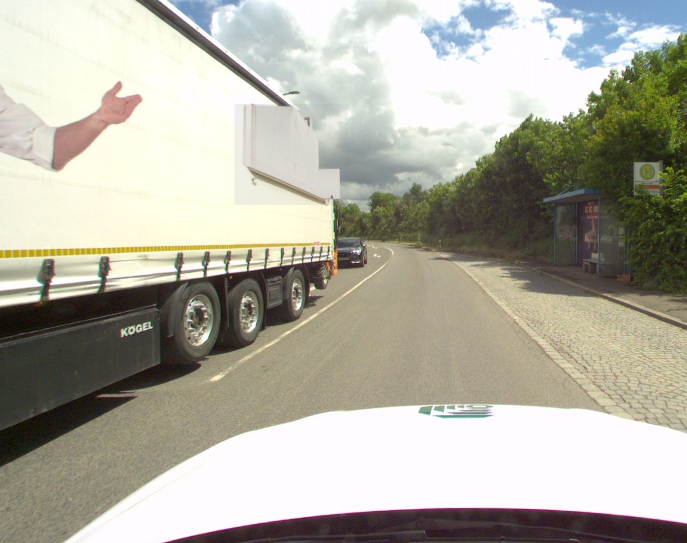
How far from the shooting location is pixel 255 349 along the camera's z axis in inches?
277

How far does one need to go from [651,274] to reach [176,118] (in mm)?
11491

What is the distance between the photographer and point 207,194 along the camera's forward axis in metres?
5.89

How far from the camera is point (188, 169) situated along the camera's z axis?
216 inches

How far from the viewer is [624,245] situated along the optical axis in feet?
37.1

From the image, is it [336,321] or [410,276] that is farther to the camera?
[410,276]

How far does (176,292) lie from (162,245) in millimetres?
698

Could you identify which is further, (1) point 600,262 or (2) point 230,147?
(1) point 600,262

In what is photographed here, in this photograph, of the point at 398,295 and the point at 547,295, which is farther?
the point at 398,295

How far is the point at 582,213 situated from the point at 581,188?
116 inches

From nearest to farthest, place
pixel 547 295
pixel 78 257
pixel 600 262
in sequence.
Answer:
pixel 78 257
pixel 547 295
pixel 600 262

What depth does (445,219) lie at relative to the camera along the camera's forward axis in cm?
5393

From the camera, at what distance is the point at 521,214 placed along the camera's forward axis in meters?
27.2

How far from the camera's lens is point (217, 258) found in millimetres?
6110

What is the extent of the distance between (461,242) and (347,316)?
1322 inches

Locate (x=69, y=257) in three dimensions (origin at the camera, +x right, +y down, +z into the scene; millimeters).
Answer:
(-2040, -131, 4110)

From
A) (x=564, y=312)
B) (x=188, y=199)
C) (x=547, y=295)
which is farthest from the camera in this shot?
(x=547, y=295)

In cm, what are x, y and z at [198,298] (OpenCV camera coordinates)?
(-162, 30, 594)

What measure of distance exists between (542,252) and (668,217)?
42.8 ft

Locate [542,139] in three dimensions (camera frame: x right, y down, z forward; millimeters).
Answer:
(10359, -6793, 21845)

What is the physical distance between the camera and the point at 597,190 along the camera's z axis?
12.8 metres

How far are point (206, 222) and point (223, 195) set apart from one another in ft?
1.83

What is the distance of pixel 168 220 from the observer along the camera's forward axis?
5.17 meters
